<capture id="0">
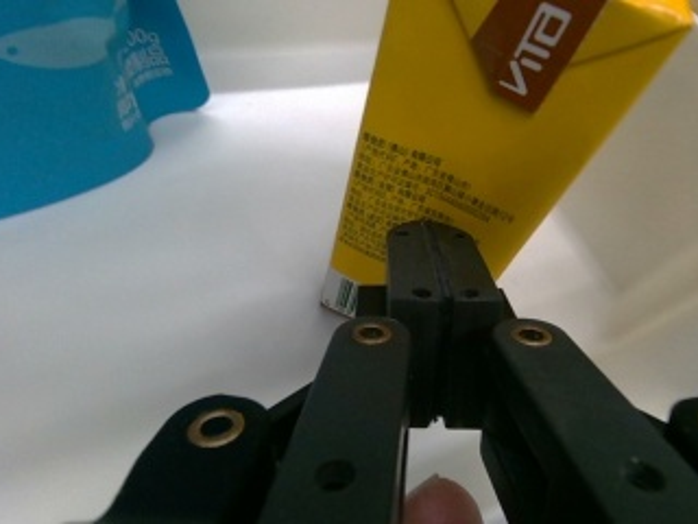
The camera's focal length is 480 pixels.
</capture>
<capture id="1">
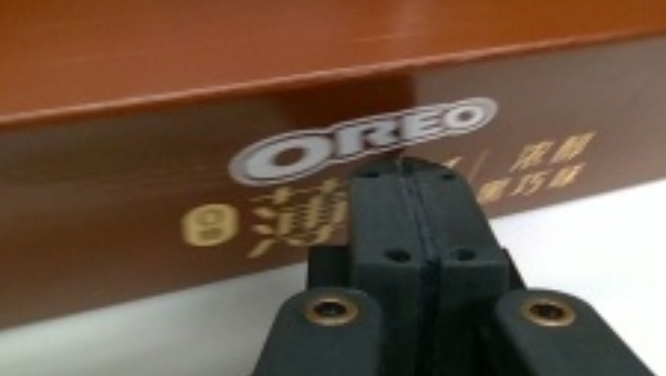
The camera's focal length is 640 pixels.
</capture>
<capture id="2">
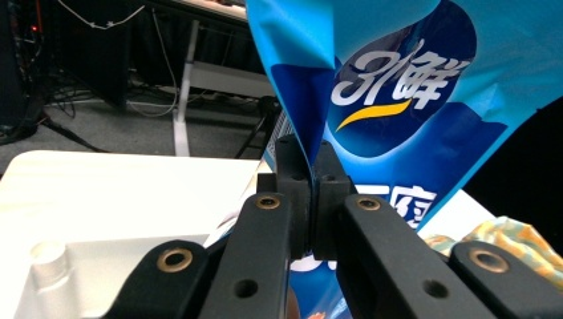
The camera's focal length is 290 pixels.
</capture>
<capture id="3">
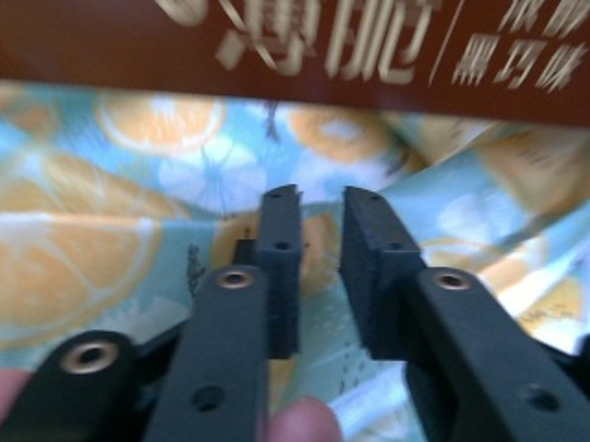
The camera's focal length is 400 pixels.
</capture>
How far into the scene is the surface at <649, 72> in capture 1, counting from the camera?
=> approx. 4.1 inches
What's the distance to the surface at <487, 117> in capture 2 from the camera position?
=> approx. 5.3 inches
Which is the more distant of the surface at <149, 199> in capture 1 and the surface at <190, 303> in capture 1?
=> the surface at <190, 303> in capture 1
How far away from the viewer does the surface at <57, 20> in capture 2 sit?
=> approx. 55.5 inches
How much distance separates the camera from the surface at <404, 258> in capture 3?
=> approx. 3.1 inches
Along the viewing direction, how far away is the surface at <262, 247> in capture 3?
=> approx. 3.1 inches
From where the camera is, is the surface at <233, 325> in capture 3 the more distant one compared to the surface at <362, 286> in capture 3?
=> no
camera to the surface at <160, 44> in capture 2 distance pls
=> approx. 66.7 inches
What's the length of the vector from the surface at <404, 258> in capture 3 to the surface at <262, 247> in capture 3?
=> approx. 1.1 inches
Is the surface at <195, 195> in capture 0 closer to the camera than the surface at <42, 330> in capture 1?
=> no
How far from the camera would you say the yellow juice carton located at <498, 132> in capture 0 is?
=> approx. 2.9 inches
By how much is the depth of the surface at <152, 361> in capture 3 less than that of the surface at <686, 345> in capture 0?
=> 2.0 inches
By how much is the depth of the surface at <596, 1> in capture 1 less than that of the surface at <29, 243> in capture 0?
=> 1.7 inches
